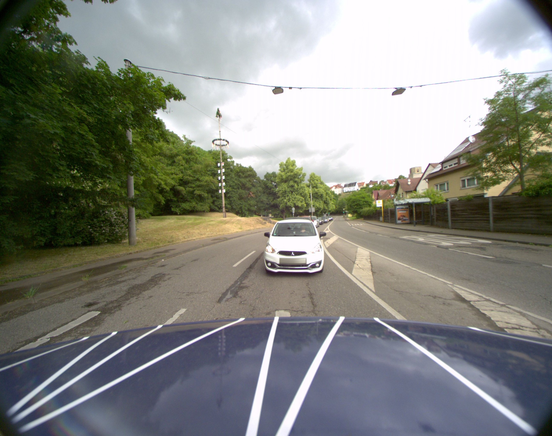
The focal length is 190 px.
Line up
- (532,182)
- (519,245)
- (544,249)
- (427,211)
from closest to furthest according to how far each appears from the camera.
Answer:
(544,249) < (519,245) < (532,182) < (427,211)

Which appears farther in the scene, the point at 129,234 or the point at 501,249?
the point at 129,234

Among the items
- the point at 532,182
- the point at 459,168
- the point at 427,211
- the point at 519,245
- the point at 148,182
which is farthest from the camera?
the point at 459,168

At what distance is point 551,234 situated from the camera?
28.7 feet

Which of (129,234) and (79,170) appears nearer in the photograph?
(79,170)

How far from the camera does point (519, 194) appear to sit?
9814mm

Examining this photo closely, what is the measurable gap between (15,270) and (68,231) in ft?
5.61

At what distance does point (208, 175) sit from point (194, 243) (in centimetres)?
3074

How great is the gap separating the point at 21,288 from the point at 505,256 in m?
14.9

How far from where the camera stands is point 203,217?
110 ft

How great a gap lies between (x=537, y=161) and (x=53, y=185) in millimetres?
20268

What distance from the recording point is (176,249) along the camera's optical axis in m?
10.6

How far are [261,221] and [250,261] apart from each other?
71.3 feet

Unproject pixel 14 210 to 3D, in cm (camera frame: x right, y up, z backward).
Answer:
(-786, 30, -580)

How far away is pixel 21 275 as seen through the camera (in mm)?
5989

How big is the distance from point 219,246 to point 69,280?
6771mm

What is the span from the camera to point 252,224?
26.6m

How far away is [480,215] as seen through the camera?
12.0m

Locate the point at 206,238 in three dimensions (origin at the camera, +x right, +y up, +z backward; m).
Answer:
(-5.48, -1.46, -15.12)

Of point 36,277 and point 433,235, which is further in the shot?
point 433,235

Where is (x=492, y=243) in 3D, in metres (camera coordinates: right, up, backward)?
(10.18, -1.10, -9.17)

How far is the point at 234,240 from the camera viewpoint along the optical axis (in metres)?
14.7

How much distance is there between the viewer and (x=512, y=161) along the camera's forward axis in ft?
35.0
